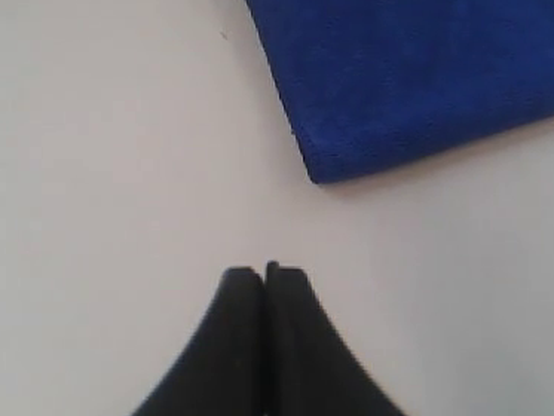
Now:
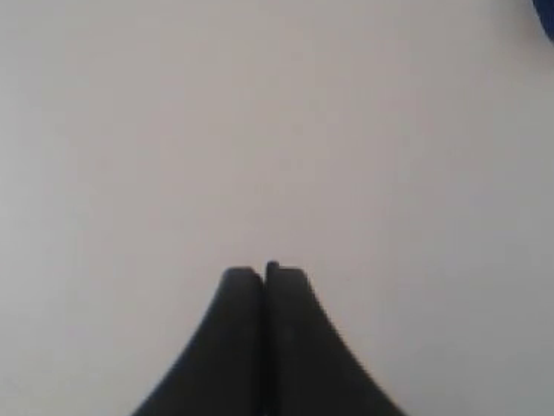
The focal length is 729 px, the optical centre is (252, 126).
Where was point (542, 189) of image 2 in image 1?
hidden
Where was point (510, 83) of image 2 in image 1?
[286, 233]
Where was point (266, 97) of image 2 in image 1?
[94, 291]
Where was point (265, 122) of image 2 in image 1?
[97, 319]
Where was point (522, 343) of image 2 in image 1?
out of view
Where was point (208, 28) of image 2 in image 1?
[31, 223]
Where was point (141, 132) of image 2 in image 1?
out of view
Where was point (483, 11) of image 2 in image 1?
[259, 155]
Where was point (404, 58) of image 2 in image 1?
[202, 222]
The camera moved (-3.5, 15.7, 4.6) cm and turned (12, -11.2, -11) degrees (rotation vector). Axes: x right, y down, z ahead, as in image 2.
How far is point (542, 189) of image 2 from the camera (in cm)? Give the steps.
In image 1: hidden, so can't triangulate
Depth ≈ 26.3 cm
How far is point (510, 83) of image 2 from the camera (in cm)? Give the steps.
In image 1: (286, 233)
Lens distortion: small
With the camera's turn undone = (286, 233) rotated by (-12, 11.2, 11) degrees = (399, 421)
Parallax in y = 421 − 83 = 338 px
Pixels from centre = 421 − 126 = 295 px
Depth = (focal length × move down − pixels from centre × move ahead) / parallax = (729 × 15.7 − 295 × 4.6) / 338 = (11445.3 − 1357) / 338 = 10088.3 / 338 = 29.8 cm
